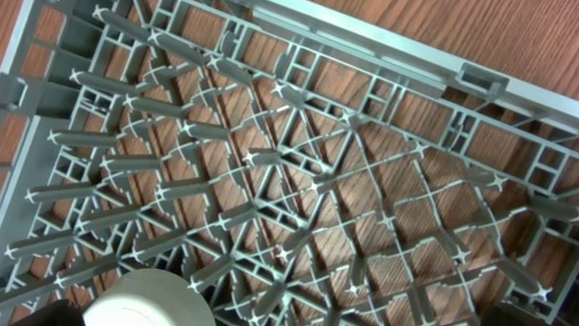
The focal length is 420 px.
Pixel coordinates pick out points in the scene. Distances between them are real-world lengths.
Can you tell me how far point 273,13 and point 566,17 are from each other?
0.793 ft

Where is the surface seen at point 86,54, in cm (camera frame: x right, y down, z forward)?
(-20.0, -10.7, 41.1)

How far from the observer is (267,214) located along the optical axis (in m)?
0.39

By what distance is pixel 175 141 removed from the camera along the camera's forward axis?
0.41 meters

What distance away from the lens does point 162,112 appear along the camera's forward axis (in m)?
0.39

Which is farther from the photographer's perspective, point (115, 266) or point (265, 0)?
point (115, 266)

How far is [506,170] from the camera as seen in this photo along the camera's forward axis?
352 millimetres

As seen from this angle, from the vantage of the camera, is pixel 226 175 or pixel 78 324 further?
pixel 226 175

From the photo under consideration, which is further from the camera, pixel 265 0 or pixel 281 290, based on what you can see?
pixel 281 290

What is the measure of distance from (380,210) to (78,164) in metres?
0.30

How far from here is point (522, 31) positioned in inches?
14.11

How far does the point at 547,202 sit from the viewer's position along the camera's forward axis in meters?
0.32

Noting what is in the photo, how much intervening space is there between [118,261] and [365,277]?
240mm

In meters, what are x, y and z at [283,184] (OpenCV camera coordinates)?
(-0.006, 0.020, 0.385)

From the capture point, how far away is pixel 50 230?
429mm

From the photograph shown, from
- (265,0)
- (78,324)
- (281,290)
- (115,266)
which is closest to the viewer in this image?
(78,324)

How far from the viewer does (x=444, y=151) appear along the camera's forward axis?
35.5cm

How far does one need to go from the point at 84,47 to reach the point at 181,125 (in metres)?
0.12

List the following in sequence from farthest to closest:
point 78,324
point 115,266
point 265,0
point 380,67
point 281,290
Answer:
point 115,266 → point 281,290 → point 380,67 → point 265,0 → point 78,324

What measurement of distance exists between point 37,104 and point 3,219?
11.5 cm

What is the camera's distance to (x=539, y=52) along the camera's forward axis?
35.5cm

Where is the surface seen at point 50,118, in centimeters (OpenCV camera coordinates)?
(-22.7, -4.3, 39.4)

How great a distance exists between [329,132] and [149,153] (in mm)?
179
